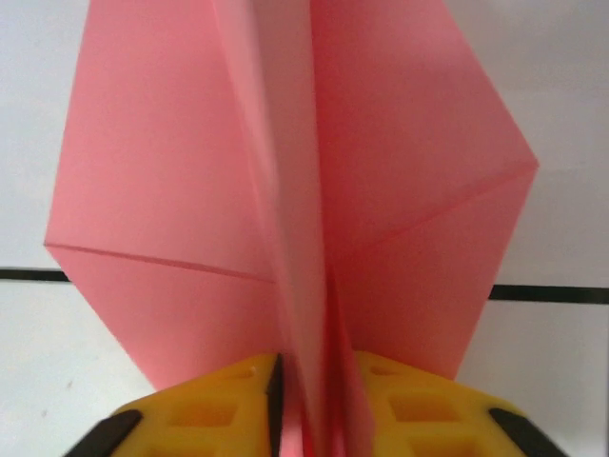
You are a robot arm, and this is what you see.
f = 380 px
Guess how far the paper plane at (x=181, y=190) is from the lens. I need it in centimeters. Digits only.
9.7
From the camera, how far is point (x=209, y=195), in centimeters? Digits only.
9.6
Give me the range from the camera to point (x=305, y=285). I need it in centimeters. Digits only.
8.3
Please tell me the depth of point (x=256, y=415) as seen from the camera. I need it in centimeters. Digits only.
6.4
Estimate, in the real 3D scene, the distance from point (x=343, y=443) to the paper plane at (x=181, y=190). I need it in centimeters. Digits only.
7.4
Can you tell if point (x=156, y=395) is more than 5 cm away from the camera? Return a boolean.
true
